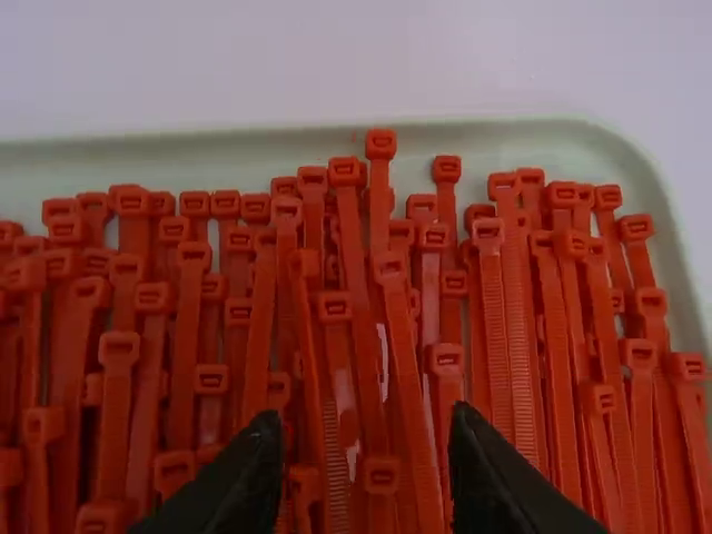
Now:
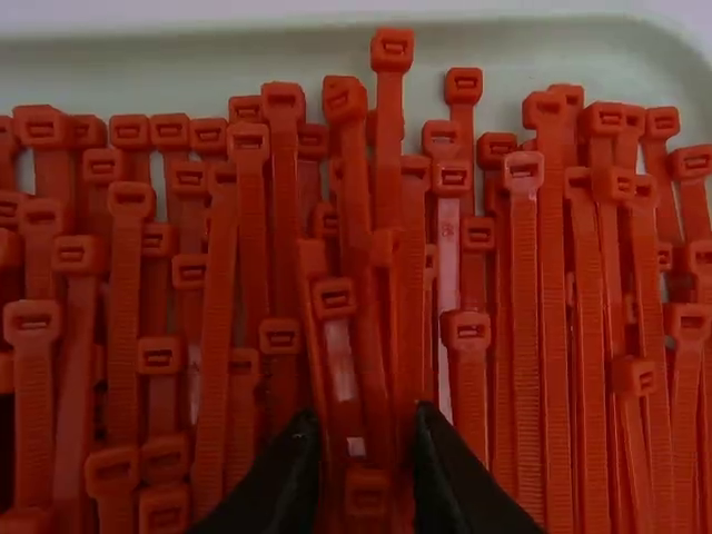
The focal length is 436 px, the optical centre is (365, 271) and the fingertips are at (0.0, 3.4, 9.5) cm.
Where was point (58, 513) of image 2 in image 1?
[129, 504]
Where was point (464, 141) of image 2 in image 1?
[446, 211]
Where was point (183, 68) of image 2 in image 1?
[236, 156]
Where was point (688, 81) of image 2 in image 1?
[628, 166]
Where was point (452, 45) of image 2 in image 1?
[437, 139]
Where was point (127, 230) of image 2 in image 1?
[190, 280]
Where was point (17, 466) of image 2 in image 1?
[100, 464]
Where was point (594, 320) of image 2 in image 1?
[561, 353]
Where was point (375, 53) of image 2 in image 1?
[368, 146]
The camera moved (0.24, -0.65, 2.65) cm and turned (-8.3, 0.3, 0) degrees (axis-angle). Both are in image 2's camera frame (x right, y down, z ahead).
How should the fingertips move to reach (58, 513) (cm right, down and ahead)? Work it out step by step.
Same point in image 1: (129, 504)
Lens distortion: small
Without the rotation = (129, 504) rotated by (8.3, -0.3, 0) degrees = (141, 429)
Shift in y = 429 − 513 = -84 px
Pixels from centre = 429 − 271 = 158 px
Depth = (focal length × move down − pixels from centre × move ahead) / shift = (436 × (-0.65) − 158 × 2.65) / (-84) = (-283.4 − 418.7) / (-84) = -702.1 / (-84) = 8.4 cm
Right of the camera = (x − centre x) × depth / focal length = (58 − 365) × 8.4 / 436 = -5.9 cm
Down from the camera = (y − centre y) × depth / focal length = (513 − 271) × 8.4 / 436 = 4.7 cm
Offset = (right, down, depth) − fingertips = (-5.9, 4.7, 8.4) − (0.0, 3.4, 9.5) = (-5.9, 1.3, -1.1) cm
Between the fingers? no
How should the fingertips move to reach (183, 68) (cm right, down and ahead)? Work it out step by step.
Same point in image 1: (236, 156)
Lens distortion: small
Without the rotation = (236, 156) rotated by (8.3, -0.3, 0) degrees = (227, 85)
Shift in x = 227 − 183 = 44 px
Pixels from centre = 227 − 365 = -138 px
Depth = (focal length × move right − pixels from centre × move ahead) / shift = (436 × 0.24 − (-138) × 2.65) / 44 = (104.64 − (-365.7)) / 44 = 470.34 / 44 = 10.7 cm
Right of the camera = (x − centre x) × depth / focal length = (183 − 365) × 10.7 / 436 = -4.5 cm
Down from the camera = (y − centre y) × depth / focal length = (68 − 271) × 10.7 / 436 = -5.0 cm
Offset = (right, down, depth) − fingertips = (-4.5, -5.0, 10.7) − (0.0, 3.4, 9.5) = (-4.5, -8.4, 1.2) cm
Between the fingers? no
